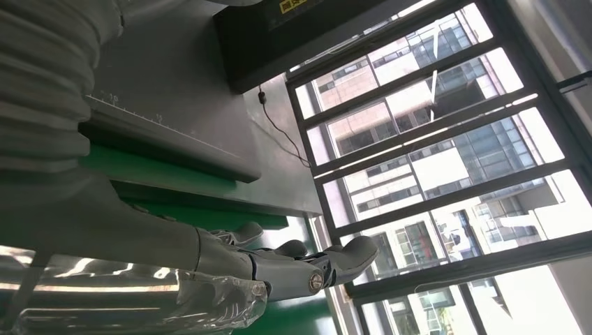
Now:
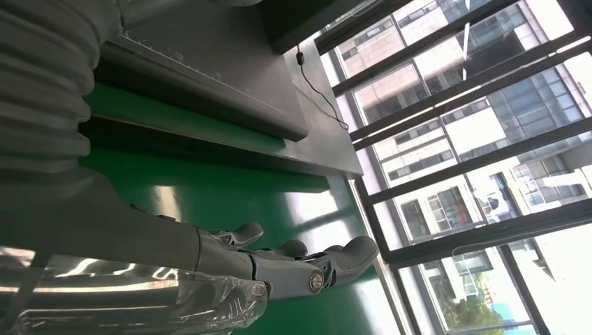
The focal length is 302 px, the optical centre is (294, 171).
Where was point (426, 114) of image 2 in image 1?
[396, 150]
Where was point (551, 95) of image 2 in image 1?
[508, 141]
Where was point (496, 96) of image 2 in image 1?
[460, 138]
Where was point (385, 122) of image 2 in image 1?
[356, 156]
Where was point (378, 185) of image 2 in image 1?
[346, 217]
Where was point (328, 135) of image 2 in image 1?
[287, 174]
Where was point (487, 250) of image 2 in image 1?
[450, 287]
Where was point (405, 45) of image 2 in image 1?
[379, 85]
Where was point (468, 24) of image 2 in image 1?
[436, 71]
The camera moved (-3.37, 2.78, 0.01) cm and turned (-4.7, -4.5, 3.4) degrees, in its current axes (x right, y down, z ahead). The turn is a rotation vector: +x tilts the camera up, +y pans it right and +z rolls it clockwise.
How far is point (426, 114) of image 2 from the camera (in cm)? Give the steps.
Match in image 1: (396, 150)
Lens distortion: small
With the camera's turn undone = (396, 150) rotated by (4.7, 4.5, -3.4) degrees = (422, 117)
Parallax in x = 422 - 426 = -4 px, too small to triangulate
Depth by eye: about 224.5 cm
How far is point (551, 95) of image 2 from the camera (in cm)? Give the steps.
Match in image 1: (508, 141)
Lens distortion: small
With the camera's turn undone = (508, 141) rotated by (4.7, 4.5, -3.4) degrees = (546, 99)
Parallax in x = 546 - 551 = -5 px, too small to triangulate
Depth by eye: about 186.9 cm
